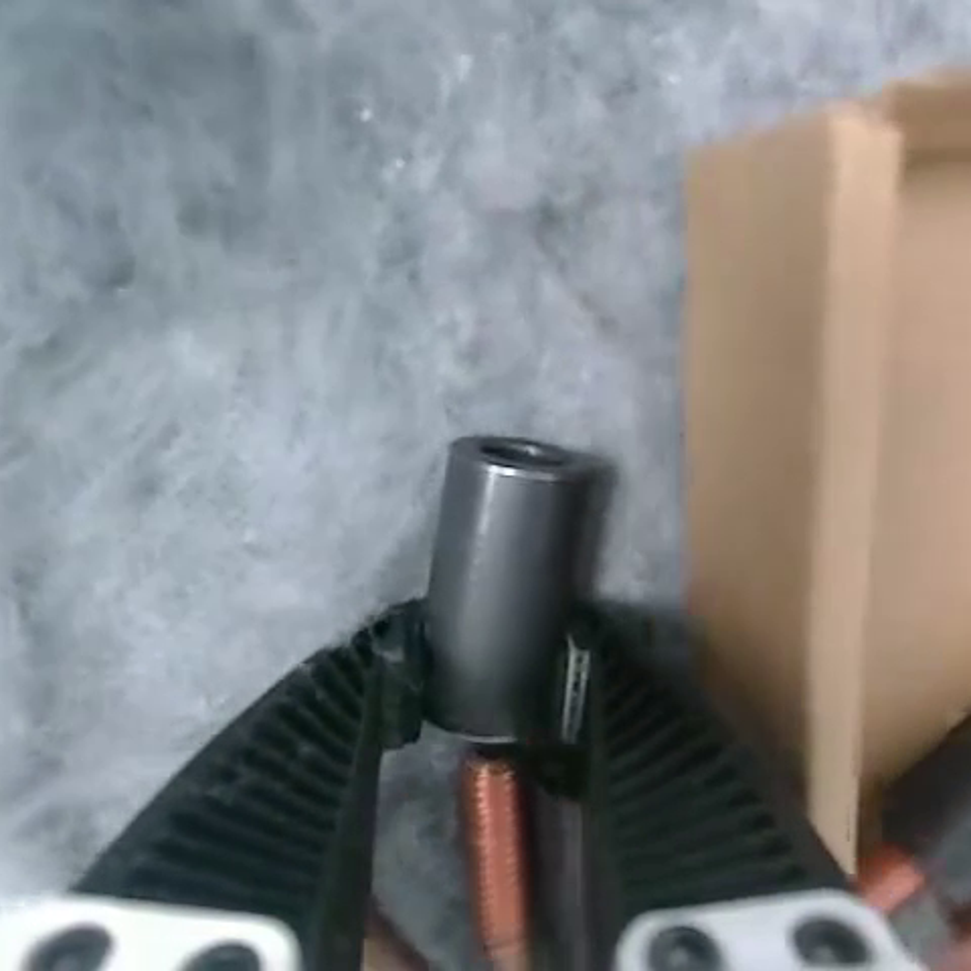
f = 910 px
Would the gripper, opening to 3cm, be wide enough for the dark grey cylindrical metal sleeve at (514, 531)?
[A] No
[B] Yes
B
What displacement of the copper threaded bolt at (492, 800), in camera-frame left/right, up/down and forward/back, would make it coincide with the dark grey cylindrical metal sleeve at (514, 531)?
[A] right by 0.3cm; up by 3.6cm; back by 1.1cm
[B] right by 0.3cm; down by 3.6cm; back by 1.1cm
A
Which horizontal direction does the cardboard box at (927, 328) take toward the dark grey cylindrical metal sleeve at (514, 531) in this image, right or left?
[A] left
[B] right
A
